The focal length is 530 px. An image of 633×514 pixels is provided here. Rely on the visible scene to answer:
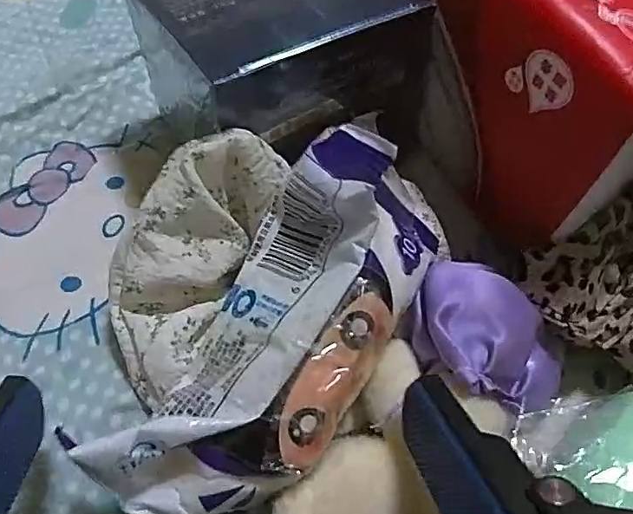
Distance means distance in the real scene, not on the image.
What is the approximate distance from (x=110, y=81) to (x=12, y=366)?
0.415ft

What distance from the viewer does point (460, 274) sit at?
0.466ft

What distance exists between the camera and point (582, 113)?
0.123m

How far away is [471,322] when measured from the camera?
0.134 m

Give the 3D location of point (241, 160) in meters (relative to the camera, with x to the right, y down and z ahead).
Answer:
(-0.019, -0.025, 0.134)

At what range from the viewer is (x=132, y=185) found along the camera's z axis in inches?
7.15

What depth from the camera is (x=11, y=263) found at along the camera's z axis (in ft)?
0.518

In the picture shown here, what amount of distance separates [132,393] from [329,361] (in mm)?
64

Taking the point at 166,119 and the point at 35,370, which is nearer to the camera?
the point at 35,370

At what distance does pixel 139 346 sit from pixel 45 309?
0.043 meters

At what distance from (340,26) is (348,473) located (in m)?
0.114

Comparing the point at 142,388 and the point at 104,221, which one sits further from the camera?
the point at 104,221

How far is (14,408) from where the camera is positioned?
0.095 m

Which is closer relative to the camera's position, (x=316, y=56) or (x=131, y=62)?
(x=316, y=56)

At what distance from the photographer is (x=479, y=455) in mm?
90

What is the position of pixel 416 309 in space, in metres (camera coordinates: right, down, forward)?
(0.027, 0.014, 0.141)

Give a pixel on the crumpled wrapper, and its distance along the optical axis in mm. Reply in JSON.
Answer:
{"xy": [283, 279], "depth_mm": 126}

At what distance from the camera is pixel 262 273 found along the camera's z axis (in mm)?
130
